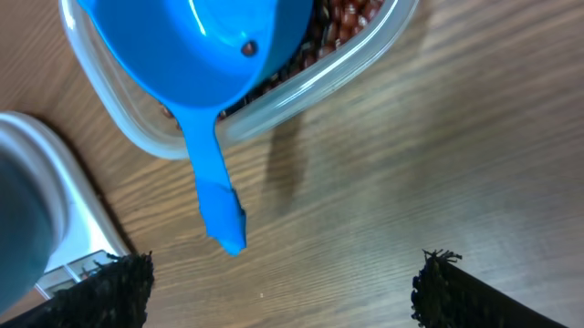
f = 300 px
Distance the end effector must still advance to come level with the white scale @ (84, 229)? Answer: The white scale @ (84, 229): 14.8 cm.
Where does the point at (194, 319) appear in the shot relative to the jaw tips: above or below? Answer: The point at (194, 319) appears below the jaw tips in the shot.
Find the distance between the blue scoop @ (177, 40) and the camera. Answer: The blue scoop @ (177, 40) sits about 14.5 cm away.
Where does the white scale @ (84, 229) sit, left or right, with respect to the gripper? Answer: Easy: left.
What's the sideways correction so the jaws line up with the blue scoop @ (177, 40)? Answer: Best guess: 5.6 cm to the left.
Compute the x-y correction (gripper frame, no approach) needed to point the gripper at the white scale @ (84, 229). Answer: In the gripper's frame, pointing the fingers straight at the white scale @ (84, 229) calls for a shift of 19.1 cm to the left and 9.8 cm down.
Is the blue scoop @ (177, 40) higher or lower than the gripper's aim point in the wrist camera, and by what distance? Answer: Moving 6.6 cm up aligns it.
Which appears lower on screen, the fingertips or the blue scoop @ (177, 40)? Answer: The fingertips are lower in the image.
